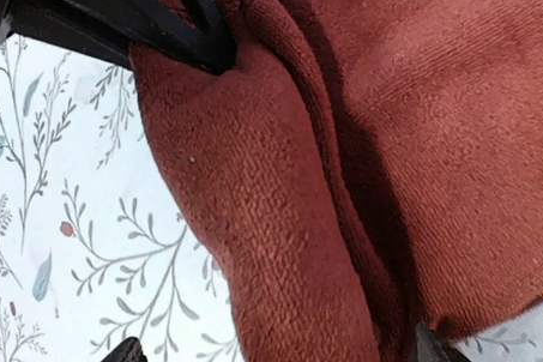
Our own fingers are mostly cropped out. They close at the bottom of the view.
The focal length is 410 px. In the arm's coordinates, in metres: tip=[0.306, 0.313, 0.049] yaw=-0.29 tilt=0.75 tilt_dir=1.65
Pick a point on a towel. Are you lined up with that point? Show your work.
Towel: at (423, 145)
Going straight down, the gripper lands at: (280, 357)
Gap right in the picture ~ 0.039 m
Gap up in the picture ~ 0.057 m
Picture right, in the arm's axes = (cos(yaw), sin(yaw)) = (cos(-0.29), sin(-0.29)) = (0.958, -0.286)
Picture up, in the arm's axes = (-sin(yaw), cos(yaw)) = (0.286, 0.958)
Move = gap right * picture right + gap up * picture up = 0.039 * (0.958, -0.286) + 0.057 * (0.286, 0.958) = (0.054, 0.043) m
Goal = tip + move = (0.306, 0.313) + (0.054, 0.043) = (0.360, 0.356) m
Distance to move = sqrt(0.054**2 + 0.043**2) = 0.069 m
Lined up (within 0.02 m)? 0.069 >= 0.02, so no
